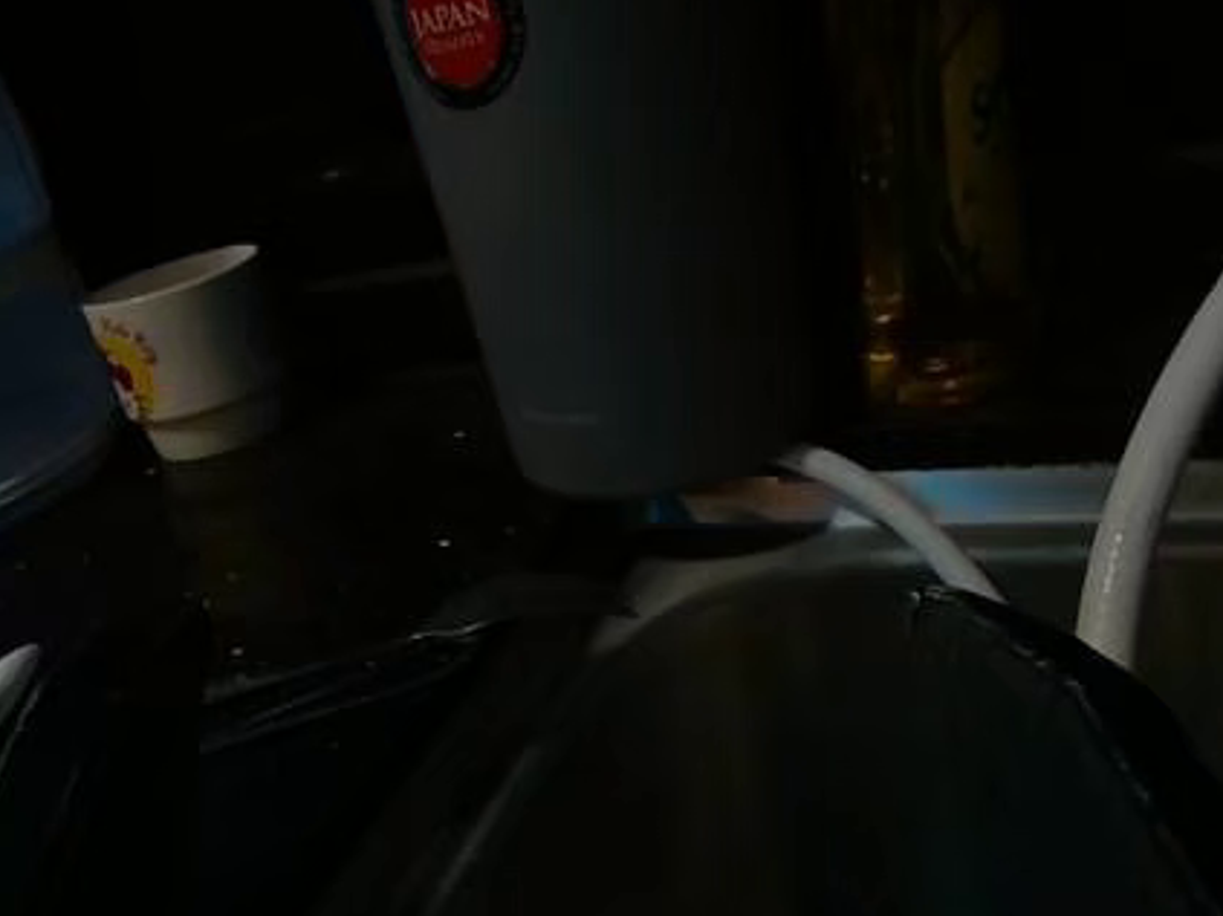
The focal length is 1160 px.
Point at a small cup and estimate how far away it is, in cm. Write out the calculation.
Position in the image: (183, 330)
Endpoints: (115, 384), (269, 333)
Span in the image = √((269 - 115)² + (384 - 333)²) = 162 px
True span ≈ 7.2 cm
Depth = focal length × true span / span in the image = 1160 × 7.2 / 162 = 51.6 cm
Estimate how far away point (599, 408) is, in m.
0.362
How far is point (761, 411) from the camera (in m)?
0.365
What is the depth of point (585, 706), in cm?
33.7
